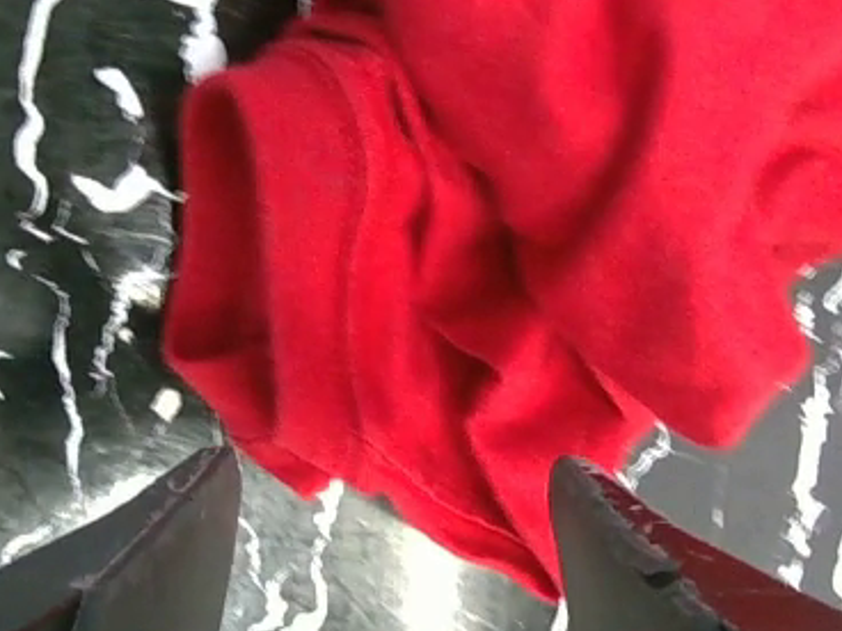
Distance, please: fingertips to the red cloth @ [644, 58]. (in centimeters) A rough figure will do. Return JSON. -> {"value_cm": 9}
